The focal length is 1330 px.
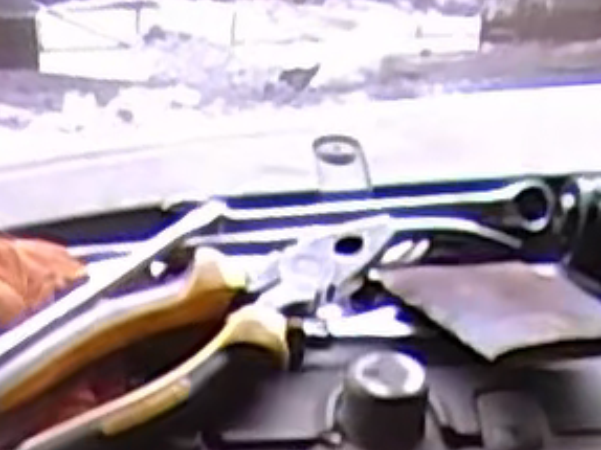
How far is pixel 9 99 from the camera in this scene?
240.9 centimetres

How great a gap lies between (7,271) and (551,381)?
206mm

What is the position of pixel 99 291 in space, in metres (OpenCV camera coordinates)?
(-0.076, 0.025, 0.500)

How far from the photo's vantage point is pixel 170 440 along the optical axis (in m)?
0.456

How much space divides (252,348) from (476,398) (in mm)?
84

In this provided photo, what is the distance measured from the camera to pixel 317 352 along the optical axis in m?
0.513

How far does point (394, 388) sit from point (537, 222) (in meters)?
0.142

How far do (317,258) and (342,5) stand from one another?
2254 millimetres

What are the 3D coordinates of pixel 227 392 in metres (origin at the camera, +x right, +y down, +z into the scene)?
(-0.026, 0.060, 0.470)

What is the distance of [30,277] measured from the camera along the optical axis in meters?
0.498

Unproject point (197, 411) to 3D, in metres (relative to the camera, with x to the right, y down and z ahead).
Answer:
(-0.036, 0.065, 0.462)

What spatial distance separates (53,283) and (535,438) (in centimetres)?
18.5

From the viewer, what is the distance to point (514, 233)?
576mm

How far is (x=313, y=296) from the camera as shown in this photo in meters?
0.497

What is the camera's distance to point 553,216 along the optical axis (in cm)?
57.1

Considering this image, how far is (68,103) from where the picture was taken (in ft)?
8.077

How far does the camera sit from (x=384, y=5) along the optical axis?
269.2 centimetres
